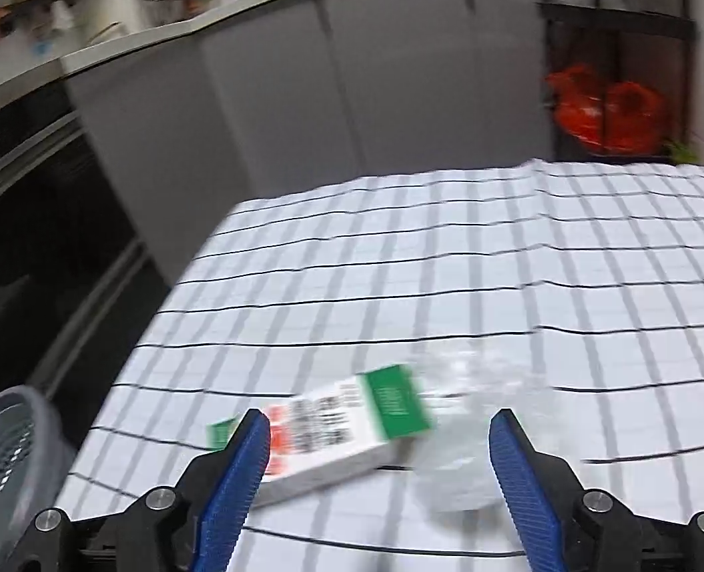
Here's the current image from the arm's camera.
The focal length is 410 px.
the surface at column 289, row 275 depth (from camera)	37.7 centimeters
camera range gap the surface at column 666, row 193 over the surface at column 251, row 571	15.9 centimeters
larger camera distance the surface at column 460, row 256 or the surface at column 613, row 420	The surface at column 460, row 256
